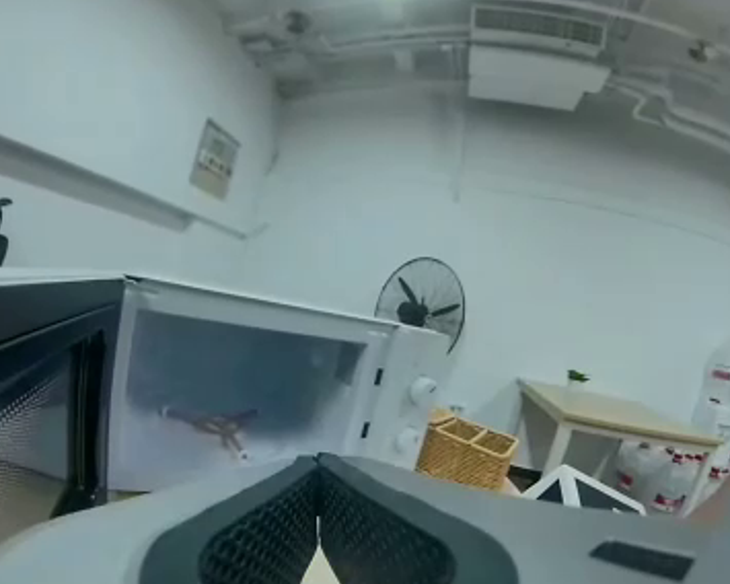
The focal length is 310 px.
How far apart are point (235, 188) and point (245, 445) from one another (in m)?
2.677

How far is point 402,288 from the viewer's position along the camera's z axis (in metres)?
2.001

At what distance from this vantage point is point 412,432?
424 mm

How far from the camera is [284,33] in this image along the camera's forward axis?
6.948ft

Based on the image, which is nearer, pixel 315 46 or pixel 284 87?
pixel 315 46

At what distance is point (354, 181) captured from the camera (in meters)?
2.694

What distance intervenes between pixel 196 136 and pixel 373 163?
1.496 metres

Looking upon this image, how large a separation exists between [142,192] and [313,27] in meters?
1.829

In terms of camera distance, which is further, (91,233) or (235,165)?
(235,165)

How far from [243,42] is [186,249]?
1932 mm

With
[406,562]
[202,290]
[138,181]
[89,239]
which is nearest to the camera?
[406,562]

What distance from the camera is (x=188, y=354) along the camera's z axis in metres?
0.501

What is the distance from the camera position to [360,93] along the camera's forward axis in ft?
9.116

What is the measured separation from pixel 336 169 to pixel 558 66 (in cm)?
193.7

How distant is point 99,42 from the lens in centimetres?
112.0

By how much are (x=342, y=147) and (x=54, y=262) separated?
247.4 centimetres

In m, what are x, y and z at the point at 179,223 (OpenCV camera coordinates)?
(-1.436, -0.561, 2.148)

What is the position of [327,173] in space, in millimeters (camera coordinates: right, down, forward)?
(-318, -1093, 2765)

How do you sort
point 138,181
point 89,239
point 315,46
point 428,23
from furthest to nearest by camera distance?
point 315,46 → point 428,23 → point 138,181 → point 89,239

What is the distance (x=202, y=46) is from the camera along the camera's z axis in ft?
6.039

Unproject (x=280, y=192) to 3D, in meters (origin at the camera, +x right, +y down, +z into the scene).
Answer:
(-0.791, -0.975, 2.859)

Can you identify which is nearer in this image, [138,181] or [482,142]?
[138,181]

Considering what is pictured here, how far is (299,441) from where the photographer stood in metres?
0.459
